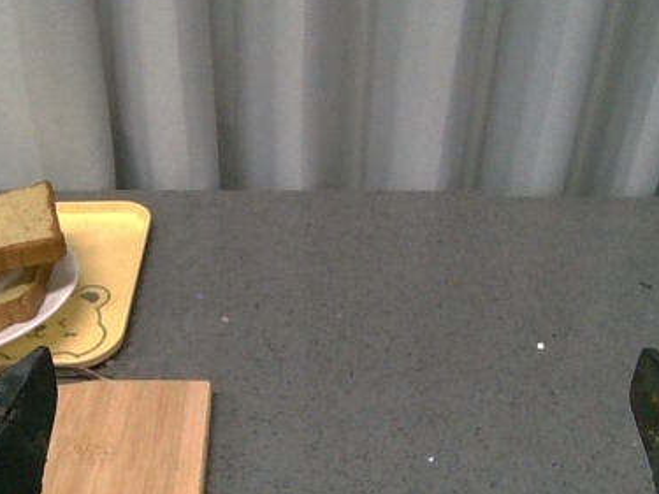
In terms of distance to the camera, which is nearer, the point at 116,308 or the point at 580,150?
the point at 116,308

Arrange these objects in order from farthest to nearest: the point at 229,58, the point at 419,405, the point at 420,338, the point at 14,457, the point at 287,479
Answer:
the point at 229,58 > the point at 420,338 > the point at 419,405 > the point at 287,479 > the point at 14,457

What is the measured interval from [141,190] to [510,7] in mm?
418

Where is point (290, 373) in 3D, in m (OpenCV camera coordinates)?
(-0.028, 0.090, 0.504)

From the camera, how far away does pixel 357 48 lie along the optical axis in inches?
27.50

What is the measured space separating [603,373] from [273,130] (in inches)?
15.27

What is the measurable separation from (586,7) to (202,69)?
1.199 feet

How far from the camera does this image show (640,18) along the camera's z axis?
690 mm

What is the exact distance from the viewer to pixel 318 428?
1.518ft

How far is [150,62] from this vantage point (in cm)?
65.9

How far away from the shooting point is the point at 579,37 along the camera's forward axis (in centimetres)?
67.2

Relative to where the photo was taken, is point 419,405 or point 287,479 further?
point 419,405

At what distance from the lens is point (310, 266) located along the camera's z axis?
0.62m

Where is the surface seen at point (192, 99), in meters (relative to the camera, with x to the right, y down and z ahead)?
(-0.137, -0.147, 0.683)

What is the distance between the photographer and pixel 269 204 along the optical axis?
28.37 inches

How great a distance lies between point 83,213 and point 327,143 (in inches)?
10.31

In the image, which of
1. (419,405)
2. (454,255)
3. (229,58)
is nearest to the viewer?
(419,405)

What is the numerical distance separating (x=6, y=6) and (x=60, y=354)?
0.32 meters

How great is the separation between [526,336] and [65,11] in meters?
0.49

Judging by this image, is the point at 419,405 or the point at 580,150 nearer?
the point at 419,405

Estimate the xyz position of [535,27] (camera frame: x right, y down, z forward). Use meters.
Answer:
(0.200, -0.215, 0.688)

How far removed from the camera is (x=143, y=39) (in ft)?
2.13

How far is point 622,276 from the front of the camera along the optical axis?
0.63 meters
